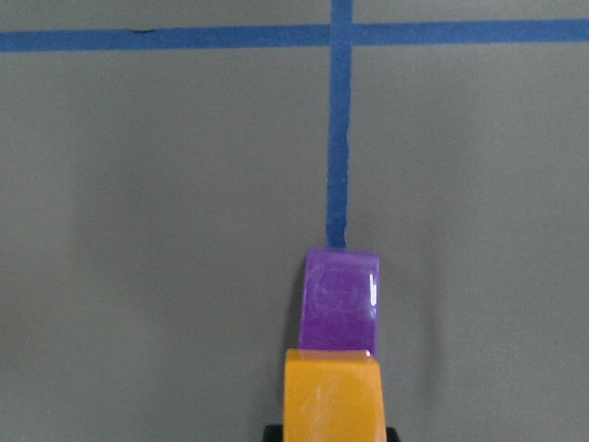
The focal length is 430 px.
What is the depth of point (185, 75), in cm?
20.6
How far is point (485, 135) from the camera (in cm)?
19.4
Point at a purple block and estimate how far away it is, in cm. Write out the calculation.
Position in the image: (340, 295)
Endpoints: (304, 298), (376, 303)
Size in pixels = sqrt((376 - 304)**2 + (303 - 298)**2) = 72 px
True size ~ 3.0 cm
Distance = focal length * true size / size in pixels = 430 * 3.0 / 72 = 17.9 cm
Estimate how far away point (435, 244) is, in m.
0.198
